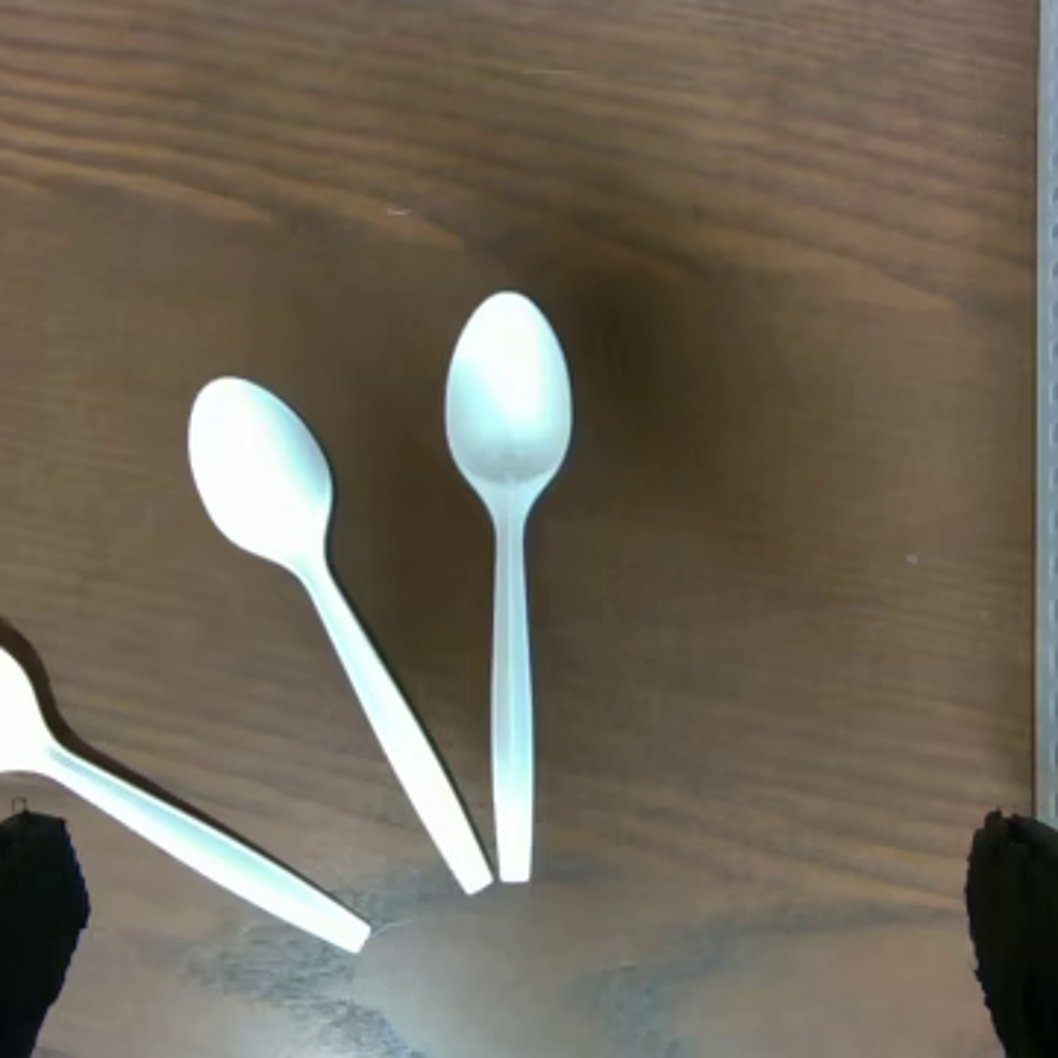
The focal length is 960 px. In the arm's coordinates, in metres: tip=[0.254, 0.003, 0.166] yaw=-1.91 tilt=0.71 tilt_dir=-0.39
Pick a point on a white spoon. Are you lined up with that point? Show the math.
White spoon: at (509, 383)
Where the gripper would land if it went straight down: (484, 807)
Gap right in the image ≈ 0.006 m
Gap up in the image ≈ 0.122 m
Image right, in the arm's axes = (cos(yaw), sin(yaw)) = (cos(-1.91), sin(-1.91)) = (-0.333, -0.943)
Image up, in the arm's axes = (-sin(yaw), cos(yaw)) = (0.943, -0.333)
Move = gap right · image right + gap up · image up = 0.006 · (-0.333, -0.943) + 0.122 · (0.943, -0.333) = (0.113, -0.046) m
New position = tip + move = (0.254, 0.003) + (0.113, -0.046) = (0.367, -0.043) m
Length of the move = √(0.113² + (-0.046)²) = 0.122 m
Lined up (within 0.02 m)? 0.122 ≥ 0.02, so no
